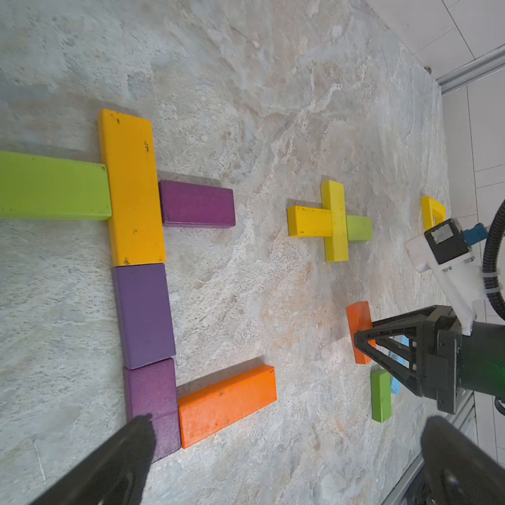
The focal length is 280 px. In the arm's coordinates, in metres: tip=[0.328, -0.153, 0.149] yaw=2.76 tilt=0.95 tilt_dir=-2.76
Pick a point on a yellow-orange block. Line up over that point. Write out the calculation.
Yellow-orange block: at (130, 187)
Spot straight below the gripper: (155, 369)
Error right in the picture: about -0.022 m
Error up in the picture: about 0.105 m
Picture right, in the arm's axes = (cos(yaw), sin(yaw)) = (cos(2.76), sin(2.76)) = (-0.928, 0.372)
Picture up, in the arm's axes = (-sin(yaw), cos(yaw)) = (-0.372, -0.928)
Move = error right * picture right + error up * picture up = -0.022 * (-0.928, 0.372) + 0.105 * (-0.372, -0.928) = (-0.019, -0.106) m
Goal = tip + move = (0.328, -0.153) + (-0.019, -0.106) = (0.309, -0.259) m
Length of the move = sqrt((-0.019)^2 + (-0.106)^2) = 0.108 m
Lined up to begin with (within 0.02 m)? 0.108 >= 0.02, so no
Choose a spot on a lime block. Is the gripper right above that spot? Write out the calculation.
Lime block: at (33, 183)
Spot straight below the gripper: (155, 369)
Error right in the picture: about -0.066 m
Error up in the picture: about 0.095 m
Picture right, in the arm's axes = (cos(yaw), sin(yaw)) = (cos(2.76), sin(2.76)) = (-0.928, 0.372)
Picture up, in the arm's axes = (-sin(yaw), cos(yaw)) = (-0.372, -0.928)
Move = error right * picture right + error up * picture up = -0.066 * (-0.928, 0.372) + 0.095 * (-0.372, -0.928) = (0.026, -0.113) m
Goal = tip + move = (0.328, -0.153) + (0.026, -0.113) = (0.354, -0.266) m
Length of the move = sqrt(0.026^2 + (-0.113)^2) = 0.116 m
Lined up (within 0.02 m)? 0.116 >= 0.02, so no
